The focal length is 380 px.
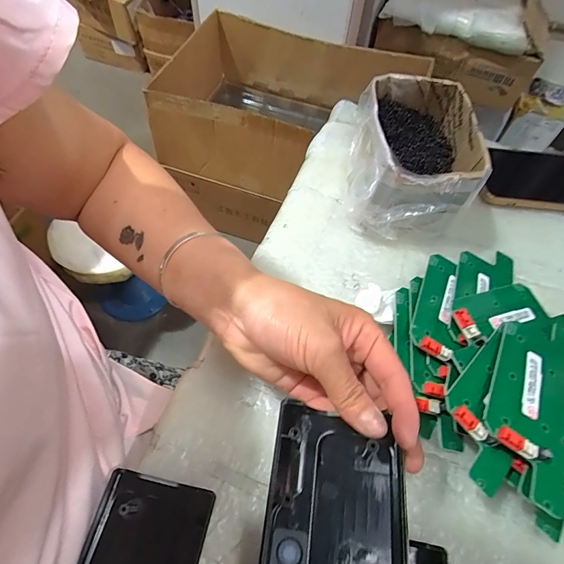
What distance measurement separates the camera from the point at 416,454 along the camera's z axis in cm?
20.2

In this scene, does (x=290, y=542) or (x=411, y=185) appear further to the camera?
(x=411, y=185)

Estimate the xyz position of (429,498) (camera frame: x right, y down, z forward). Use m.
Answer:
(0.098, 0.143, 0.253)

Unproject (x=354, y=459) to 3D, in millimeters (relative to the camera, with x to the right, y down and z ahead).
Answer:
(39, 97, 208)

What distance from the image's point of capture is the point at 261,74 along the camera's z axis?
1.368 metres

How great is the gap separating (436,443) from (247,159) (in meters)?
0.946

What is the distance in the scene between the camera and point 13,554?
6.35 inches

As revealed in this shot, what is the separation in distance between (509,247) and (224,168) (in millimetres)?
897

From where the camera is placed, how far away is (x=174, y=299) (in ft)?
0.841

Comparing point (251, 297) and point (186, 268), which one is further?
point (186, 268)

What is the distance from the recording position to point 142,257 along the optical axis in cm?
27.1

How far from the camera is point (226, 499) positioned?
24.7cm

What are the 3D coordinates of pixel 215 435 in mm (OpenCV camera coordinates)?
(-47, 107, 265)

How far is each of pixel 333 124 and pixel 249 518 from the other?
40.0cm

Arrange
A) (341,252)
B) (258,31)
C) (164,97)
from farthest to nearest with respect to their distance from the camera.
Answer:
(258,31) → (164,97) → (341,252)

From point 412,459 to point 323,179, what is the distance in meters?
0.278

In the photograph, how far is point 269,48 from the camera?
1289mm

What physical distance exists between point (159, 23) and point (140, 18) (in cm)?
11.9

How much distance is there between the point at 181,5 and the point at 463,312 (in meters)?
1.900

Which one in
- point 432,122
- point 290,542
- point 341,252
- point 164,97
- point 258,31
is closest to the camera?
point 290,542

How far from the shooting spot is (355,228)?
0.363m

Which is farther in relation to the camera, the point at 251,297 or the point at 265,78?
the point at 265,78

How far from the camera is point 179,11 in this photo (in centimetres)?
163.6
